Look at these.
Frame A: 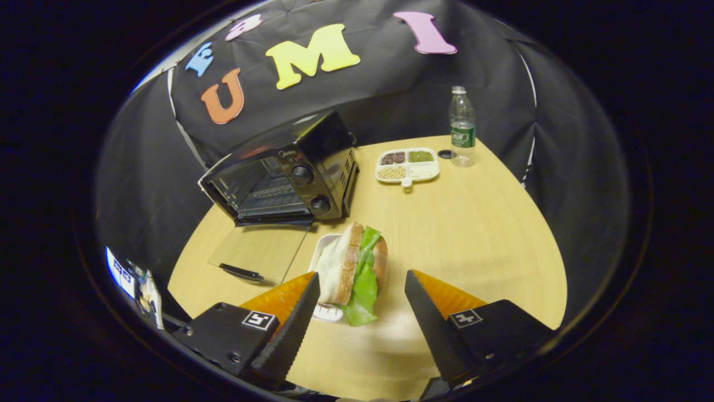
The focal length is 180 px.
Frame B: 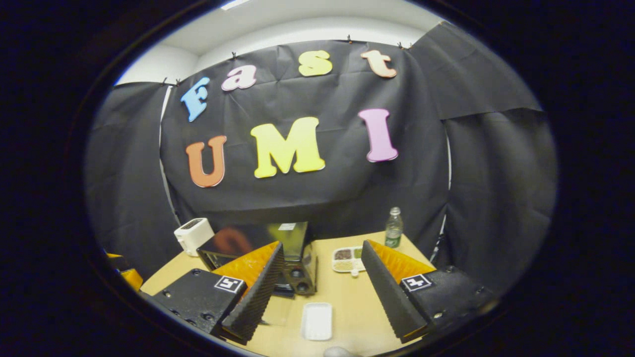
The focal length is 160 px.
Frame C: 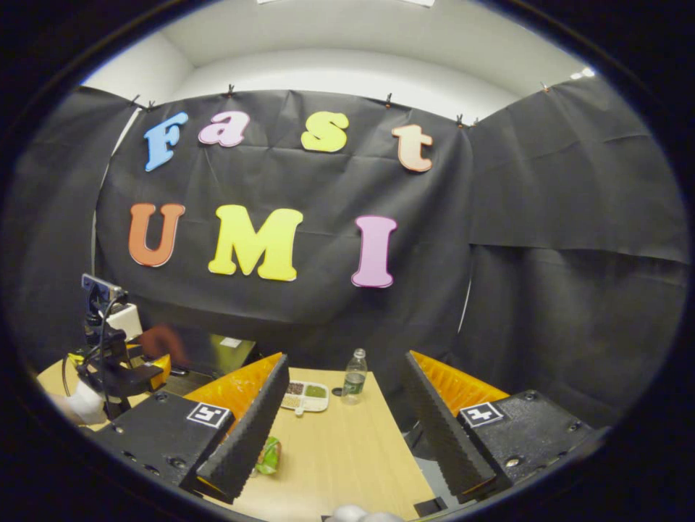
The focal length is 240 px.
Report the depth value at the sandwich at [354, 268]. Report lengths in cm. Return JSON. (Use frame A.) {"answer_cm": 15.9}
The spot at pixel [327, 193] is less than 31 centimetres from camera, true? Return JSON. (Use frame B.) {"answer": false}
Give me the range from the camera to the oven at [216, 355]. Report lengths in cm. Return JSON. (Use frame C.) {"answer_cm": 46.8}
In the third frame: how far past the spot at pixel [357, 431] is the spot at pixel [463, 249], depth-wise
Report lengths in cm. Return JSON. {"answer_cm": 47.5}
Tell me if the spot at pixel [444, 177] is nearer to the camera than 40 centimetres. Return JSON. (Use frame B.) {"answer": false}
